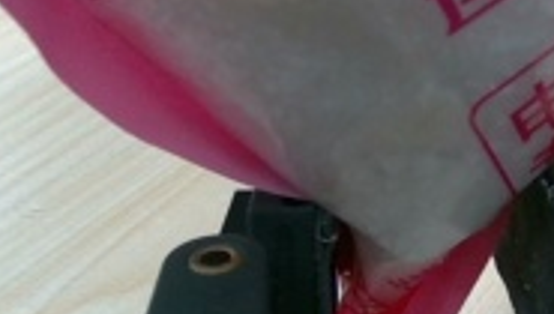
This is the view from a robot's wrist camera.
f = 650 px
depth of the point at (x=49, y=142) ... 23 cm.
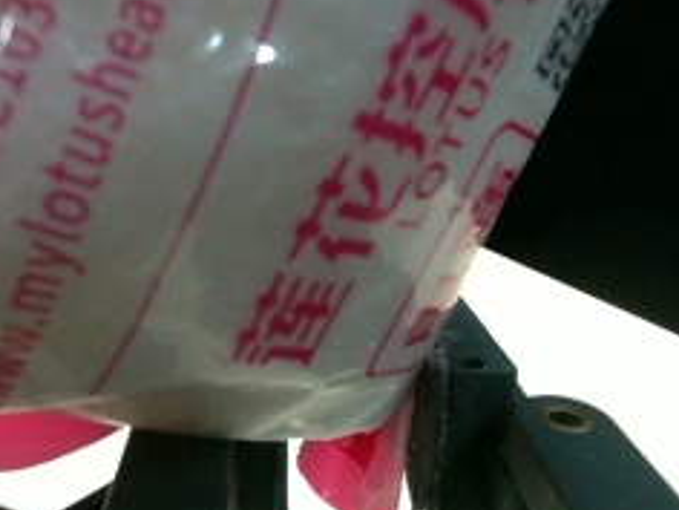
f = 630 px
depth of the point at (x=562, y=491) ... 6 cm.
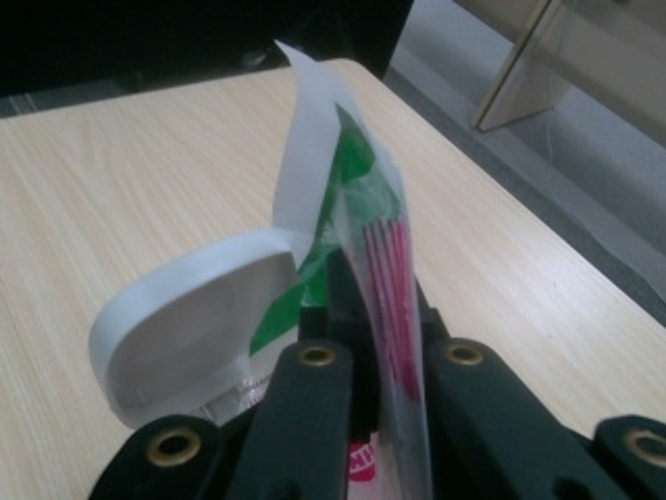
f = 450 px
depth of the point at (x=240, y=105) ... 47 cm.
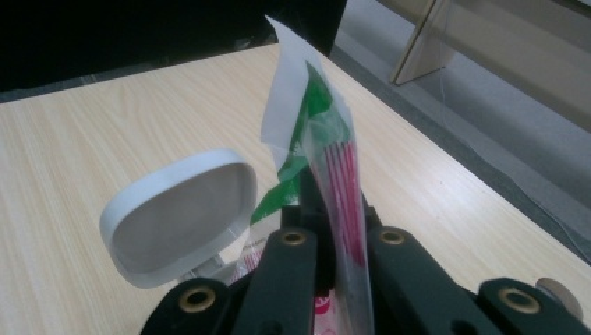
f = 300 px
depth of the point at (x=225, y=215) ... 17 cm.
